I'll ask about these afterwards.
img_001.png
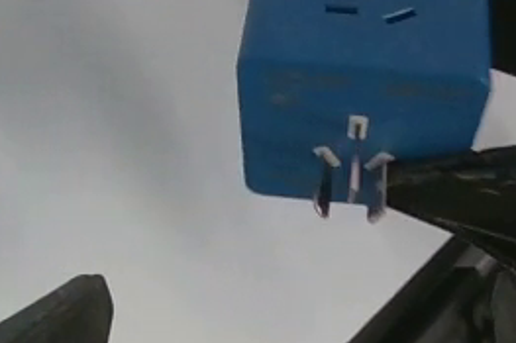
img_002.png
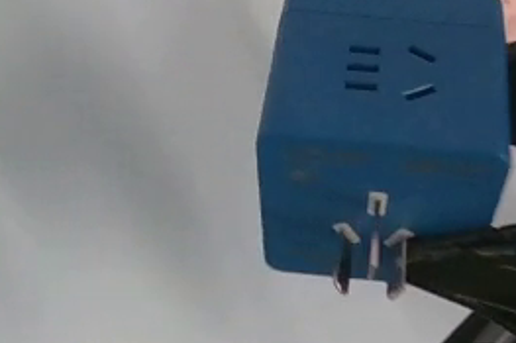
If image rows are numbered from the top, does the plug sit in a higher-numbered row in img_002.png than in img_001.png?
yes
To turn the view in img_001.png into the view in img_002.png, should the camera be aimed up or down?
up
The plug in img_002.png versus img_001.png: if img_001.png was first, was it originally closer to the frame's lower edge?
no
